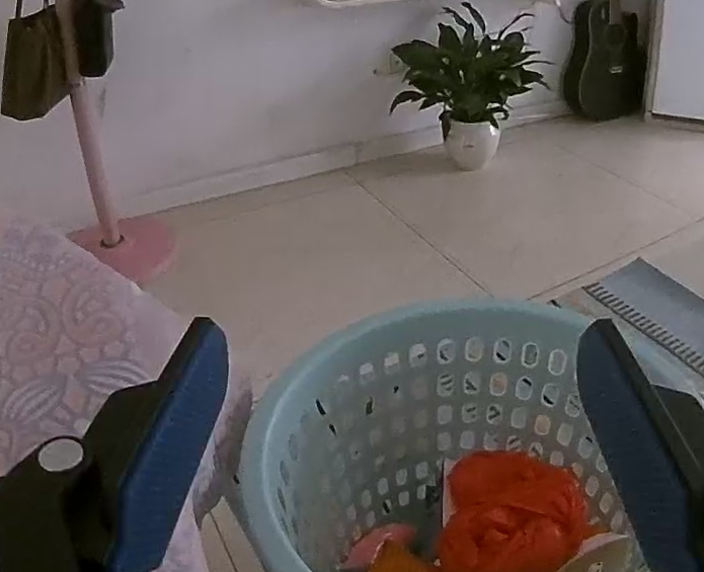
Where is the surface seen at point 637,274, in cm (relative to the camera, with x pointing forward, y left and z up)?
(85.9, -42.0, 0.6)

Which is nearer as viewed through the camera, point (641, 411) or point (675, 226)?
point (641, 411)

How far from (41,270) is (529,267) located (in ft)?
4.62

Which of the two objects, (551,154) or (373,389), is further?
(551,154)

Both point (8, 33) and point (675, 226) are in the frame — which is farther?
point (675, 226)

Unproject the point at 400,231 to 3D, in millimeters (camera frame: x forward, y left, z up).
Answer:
(1769, -138, 155)

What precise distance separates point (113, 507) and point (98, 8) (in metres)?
1.53

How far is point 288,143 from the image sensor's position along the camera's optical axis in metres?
1.99

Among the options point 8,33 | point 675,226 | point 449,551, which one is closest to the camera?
point 449,551

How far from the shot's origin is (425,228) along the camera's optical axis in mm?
1774

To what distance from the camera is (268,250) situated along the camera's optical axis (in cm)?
171.6

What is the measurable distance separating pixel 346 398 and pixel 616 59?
7.764 feet

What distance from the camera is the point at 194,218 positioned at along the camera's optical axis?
187.7 cm

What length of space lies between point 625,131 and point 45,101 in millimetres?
2079

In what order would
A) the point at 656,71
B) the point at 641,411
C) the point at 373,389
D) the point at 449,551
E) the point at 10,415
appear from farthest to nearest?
the point at 656,71 → the point at 373,389 → the point at 449,551 → the point at 10,415 → the point at 641,411

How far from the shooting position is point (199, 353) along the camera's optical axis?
0.11 metres

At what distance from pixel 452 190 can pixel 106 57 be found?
1115 mm

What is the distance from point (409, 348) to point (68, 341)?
0.23m

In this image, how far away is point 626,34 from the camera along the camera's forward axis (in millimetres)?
2249

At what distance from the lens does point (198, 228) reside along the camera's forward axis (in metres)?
1.83

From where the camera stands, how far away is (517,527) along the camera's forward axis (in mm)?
376

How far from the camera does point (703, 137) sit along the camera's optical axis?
2.20 m

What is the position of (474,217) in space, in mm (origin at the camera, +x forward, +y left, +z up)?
(1808, -360, 200)
